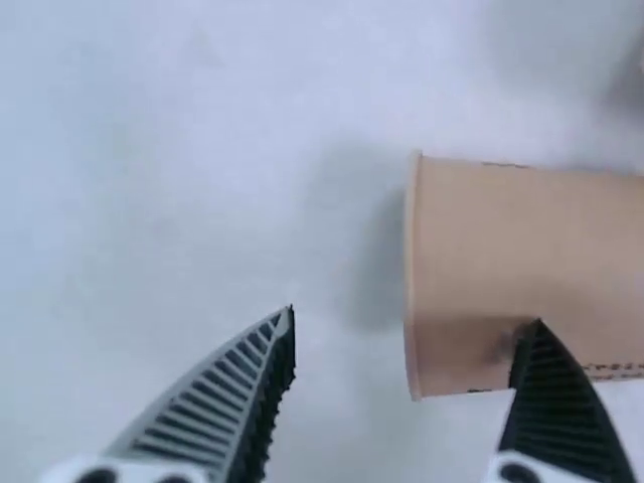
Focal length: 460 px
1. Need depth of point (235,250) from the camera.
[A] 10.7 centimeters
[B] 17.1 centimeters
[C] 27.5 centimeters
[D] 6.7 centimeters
B
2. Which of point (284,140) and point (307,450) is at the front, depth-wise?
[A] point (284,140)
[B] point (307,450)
A
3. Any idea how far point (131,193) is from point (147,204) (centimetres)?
0.7 centimeters
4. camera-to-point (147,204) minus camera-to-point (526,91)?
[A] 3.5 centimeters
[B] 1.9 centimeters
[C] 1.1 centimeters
A
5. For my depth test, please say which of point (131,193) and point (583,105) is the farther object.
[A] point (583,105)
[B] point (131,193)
B
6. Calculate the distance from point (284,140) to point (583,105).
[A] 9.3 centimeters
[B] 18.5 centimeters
A
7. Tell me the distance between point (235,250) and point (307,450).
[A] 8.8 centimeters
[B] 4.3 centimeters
A
